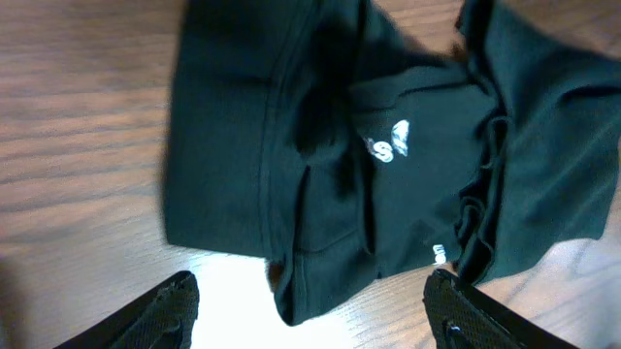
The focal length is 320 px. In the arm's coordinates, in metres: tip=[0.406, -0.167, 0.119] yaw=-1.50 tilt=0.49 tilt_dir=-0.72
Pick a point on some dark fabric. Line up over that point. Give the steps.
Dark fabric: at (374, 160)
Where the gripper would land: (247, 208)
Gap right in the picture ≈ 0.056 m
Gap up in the picture ≈ 0.033 m
Picture right, in the arm's axes = (cos(yaw), sin(yaw)) = (cos(-1.50), sin(-1.50)) = (0.071, -0.997)
Picture up, in the arm's axes = (-sin(yaw), cos(yaw)) = (0.997, 0.071)
Move = gap right · picture right + gap up · picture up = 0.056 · (0.071, -0.997) + 0.033 · (0.997, 0.071) = (0.037, -0.053) m
Goal = tip + move = (0.406, -0.167) + (0.037, -0.053) = (0.443, -0.220) m
Distance to move = √(0.037² + (-0.053)²) = 0.065 m
Lined up before moving (within 0.02 m)? 0.065 ≥ 0.02, so no
